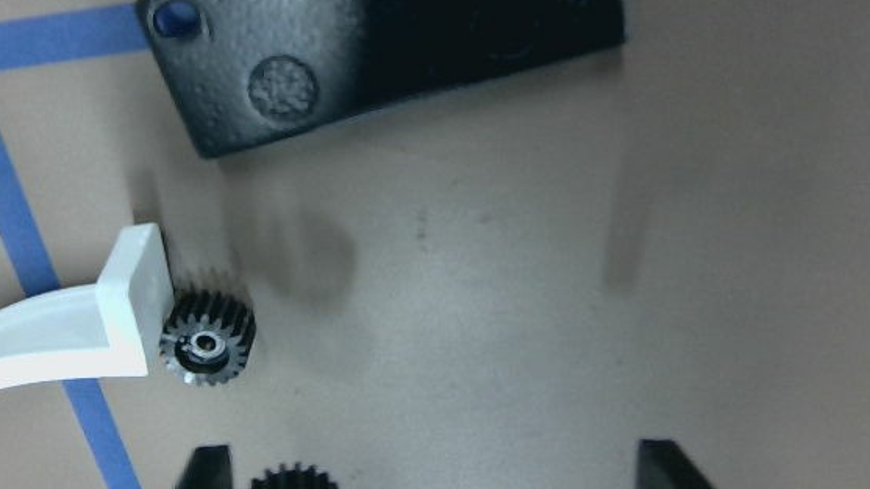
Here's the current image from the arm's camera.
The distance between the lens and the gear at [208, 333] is 17.3 cm.
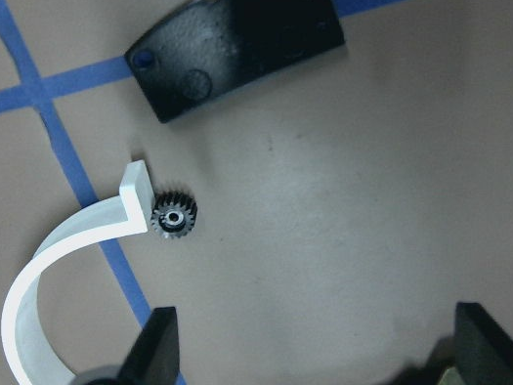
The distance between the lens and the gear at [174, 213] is 22.5 cm.
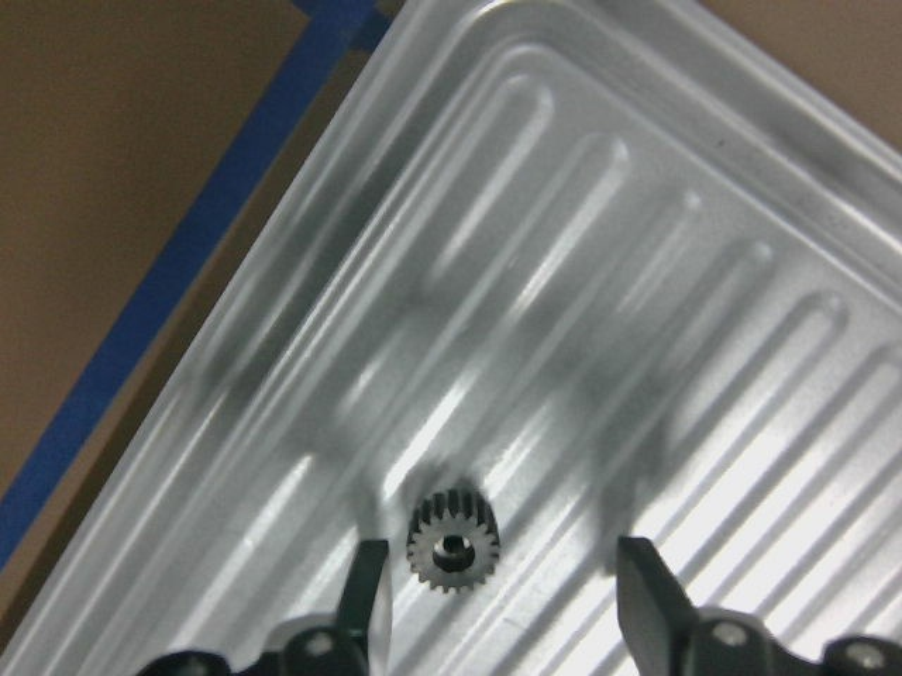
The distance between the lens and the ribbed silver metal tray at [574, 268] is 14.5 cm.
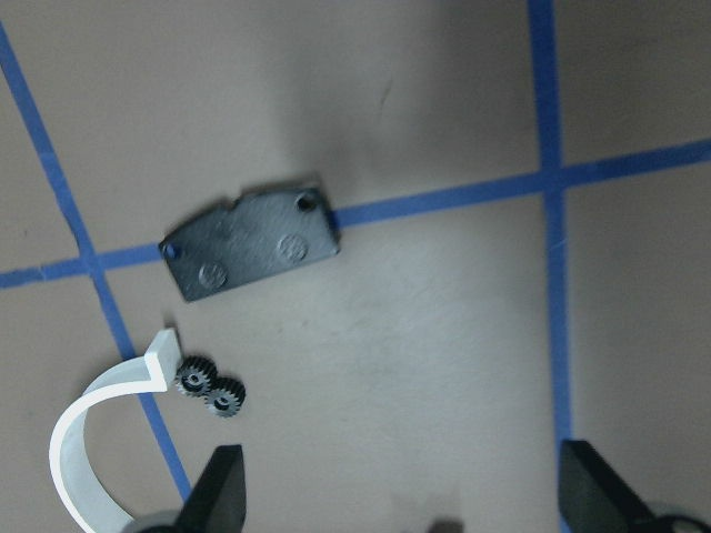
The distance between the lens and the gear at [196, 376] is 29.7 cm.
